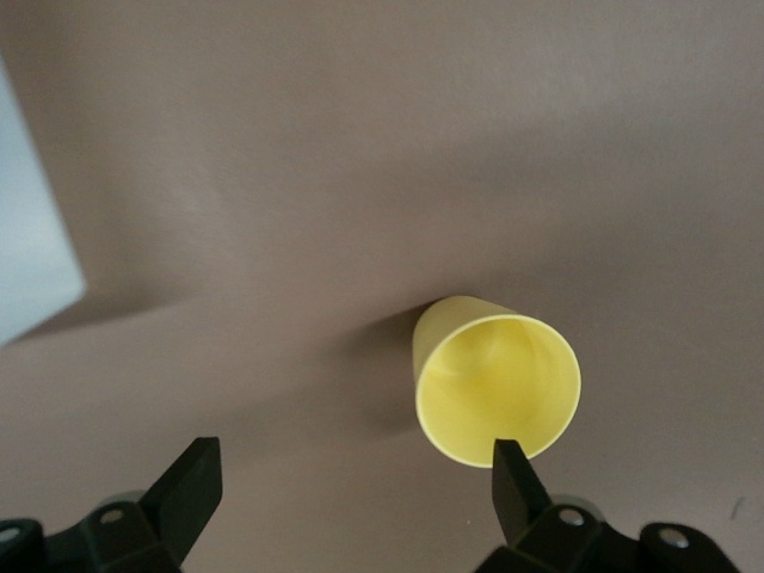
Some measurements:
How far forward, along the gripper's axis, is the cup from the tips of the jaws in centimetres? Roughly is fine. Number only. 11
is the cup more right than the gripper fingers
Return a boolean. true
